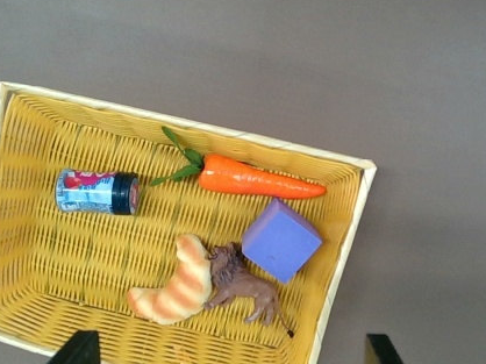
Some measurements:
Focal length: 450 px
How far are the fingers' ends from the small dark can? (Unit: mm)
354 mm.
Hand frame: the orange carrot at (223, 175)'s up/down offset from the tool axis? (Unit: mm)
27 mm up.
distance from fingertips to the yellow basket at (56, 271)? (Unit: mm)
447 mm.
fingertips to the orange carrot at (223, 175), forward component along the gripper's pointing direction only? (Unit: mm)
328 mm.
What lateral correction lines the TCP up with the orange carrot at (223, 175)? (Unit: mm)
33 mm left.
